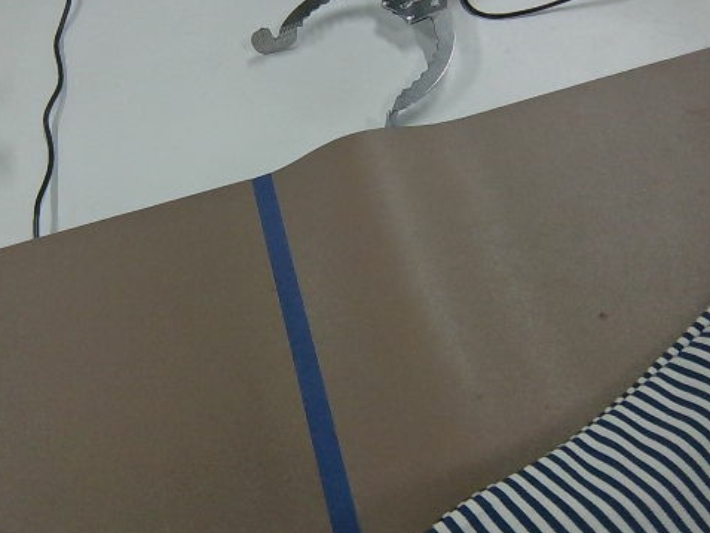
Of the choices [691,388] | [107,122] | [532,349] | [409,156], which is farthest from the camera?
[107,122]

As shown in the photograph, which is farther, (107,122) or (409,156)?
(107,122)

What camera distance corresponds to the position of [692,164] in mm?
310

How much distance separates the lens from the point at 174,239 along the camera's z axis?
324mm

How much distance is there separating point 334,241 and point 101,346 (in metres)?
0.11

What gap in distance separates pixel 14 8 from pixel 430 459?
0.54 meters

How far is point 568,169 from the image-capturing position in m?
0.32

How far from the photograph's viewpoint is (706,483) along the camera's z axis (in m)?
0.24

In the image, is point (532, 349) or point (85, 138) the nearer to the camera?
point (532, 349)

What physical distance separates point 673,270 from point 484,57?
26.1 cm

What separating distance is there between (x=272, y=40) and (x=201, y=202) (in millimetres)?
224

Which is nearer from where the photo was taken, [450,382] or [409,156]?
[450,382]

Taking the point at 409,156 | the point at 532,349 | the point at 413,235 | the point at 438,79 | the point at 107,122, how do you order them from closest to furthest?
the point at 532,349 < the point at 413,235 < the point at 409,156 < the point at 438,79 < the point at 107,122

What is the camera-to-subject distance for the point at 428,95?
1.589 ft

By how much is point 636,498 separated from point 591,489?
1.4 cm

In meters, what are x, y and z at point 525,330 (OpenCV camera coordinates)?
(0.069, 0.026, 0.283)

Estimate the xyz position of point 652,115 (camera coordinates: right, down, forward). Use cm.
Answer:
(14.0, -7.1, 32.5)

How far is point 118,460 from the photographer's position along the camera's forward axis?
10.92 inches

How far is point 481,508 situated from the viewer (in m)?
0.23

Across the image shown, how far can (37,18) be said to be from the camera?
22.46 inches

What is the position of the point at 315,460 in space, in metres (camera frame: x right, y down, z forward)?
(-0.015, 0.075, 0.268)

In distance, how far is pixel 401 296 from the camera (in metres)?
0.30

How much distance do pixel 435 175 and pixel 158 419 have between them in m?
0.16
